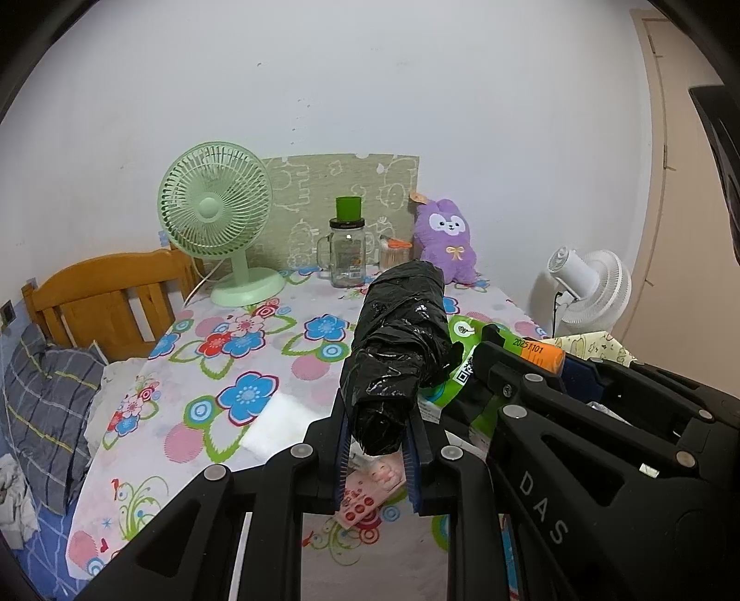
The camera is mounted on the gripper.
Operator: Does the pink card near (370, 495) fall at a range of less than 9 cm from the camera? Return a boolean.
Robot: False
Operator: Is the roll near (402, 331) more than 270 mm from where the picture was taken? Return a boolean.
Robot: False
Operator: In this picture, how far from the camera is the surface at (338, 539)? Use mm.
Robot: Roughly 189 mm
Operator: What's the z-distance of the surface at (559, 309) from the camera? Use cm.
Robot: Roughly 73.1 cm
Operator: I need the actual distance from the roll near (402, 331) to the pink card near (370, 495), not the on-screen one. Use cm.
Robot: Roughly 18.6 cm
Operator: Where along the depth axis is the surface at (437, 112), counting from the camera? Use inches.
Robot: Roughly 21.6 in
